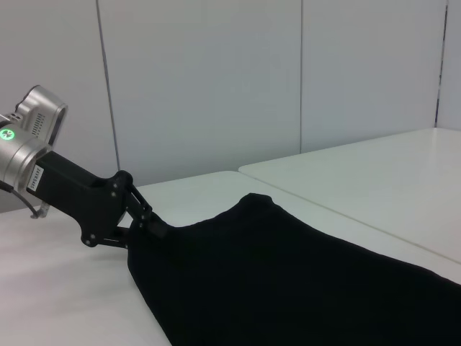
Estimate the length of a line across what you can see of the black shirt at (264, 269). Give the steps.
Real span ~ 29.6 cm
Edge pixels: (130, 269), (426, 269)
Apparent span = 426 - 130 = 296 px
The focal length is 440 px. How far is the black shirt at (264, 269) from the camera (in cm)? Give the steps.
Distance = focal length * real span / apparent span = 440 * 29.6 / 296 = 44.0 cm
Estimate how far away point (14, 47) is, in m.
0.673
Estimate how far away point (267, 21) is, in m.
0.840
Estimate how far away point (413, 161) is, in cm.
82.3
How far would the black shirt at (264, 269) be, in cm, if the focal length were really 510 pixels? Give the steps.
Distance = focal length * real span / apparent span = 510 * 29.6 / 296 = 51.0 cm
